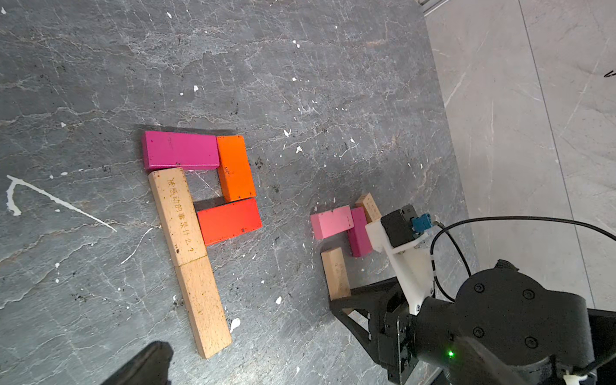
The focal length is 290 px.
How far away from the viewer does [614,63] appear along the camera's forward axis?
21.19 inches

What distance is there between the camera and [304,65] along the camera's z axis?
400mm

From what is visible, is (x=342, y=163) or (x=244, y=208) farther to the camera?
(x=342, y=163)

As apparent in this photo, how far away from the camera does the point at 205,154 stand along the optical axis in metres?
0.266

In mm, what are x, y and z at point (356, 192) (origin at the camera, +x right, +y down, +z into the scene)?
(72, -1, 424)

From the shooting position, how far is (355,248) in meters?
0.386

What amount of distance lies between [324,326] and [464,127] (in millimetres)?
631

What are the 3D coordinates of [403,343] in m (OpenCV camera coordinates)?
(0.088, 0.130, 0.264)

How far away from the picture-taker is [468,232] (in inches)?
26.22

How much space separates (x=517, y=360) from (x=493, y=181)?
0.637 m

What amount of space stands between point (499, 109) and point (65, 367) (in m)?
0.835

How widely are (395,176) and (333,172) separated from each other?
0.511 feet

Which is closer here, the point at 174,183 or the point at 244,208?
the point at 174,183

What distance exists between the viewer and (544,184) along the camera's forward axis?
63.2 centimetres

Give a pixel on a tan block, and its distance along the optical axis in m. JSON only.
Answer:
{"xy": [370, 207], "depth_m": 0.414}

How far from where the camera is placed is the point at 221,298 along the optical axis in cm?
26.6

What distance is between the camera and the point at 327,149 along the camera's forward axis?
396 mm

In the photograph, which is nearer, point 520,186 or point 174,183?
point 174,183
